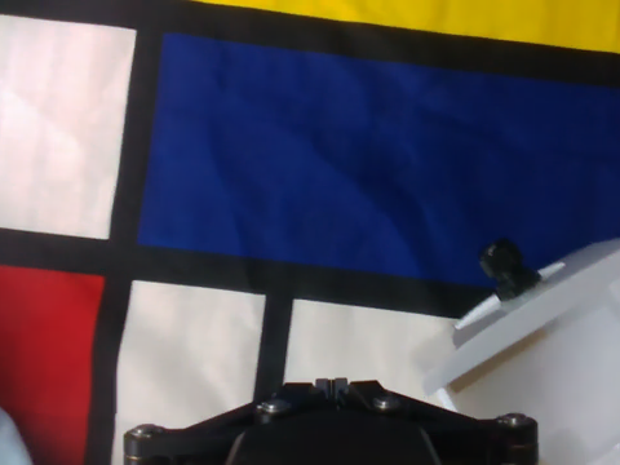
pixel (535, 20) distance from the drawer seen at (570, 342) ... 24.0 centimetres.
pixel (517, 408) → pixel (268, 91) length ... 29.5 centimetres.
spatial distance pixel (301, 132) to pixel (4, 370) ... 27.2 centimetres.
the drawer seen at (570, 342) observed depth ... 41.5 centimetres.
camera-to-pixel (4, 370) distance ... 43.2 centimetres.
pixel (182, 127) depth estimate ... 43.7 centimetres.
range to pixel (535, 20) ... 42.7 centimetres.
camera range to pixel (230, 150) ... 43.4 centimetres.
